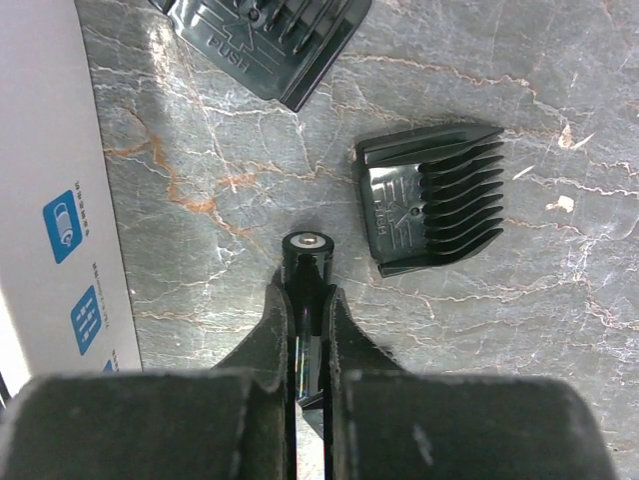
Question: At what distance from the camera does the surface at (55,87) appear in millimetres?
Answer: 97 mm.

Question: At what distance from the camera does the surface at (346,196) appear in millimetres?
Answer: 138 mm.

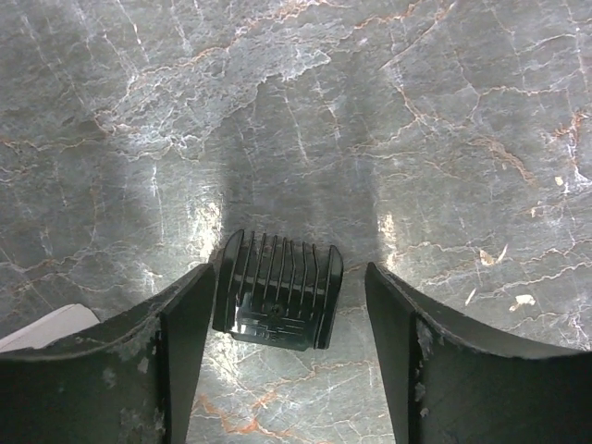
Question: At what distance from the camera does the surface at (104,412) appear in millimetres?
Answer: 64 mm.

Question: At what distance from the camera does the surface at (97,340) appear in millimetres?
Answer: 76 mm.

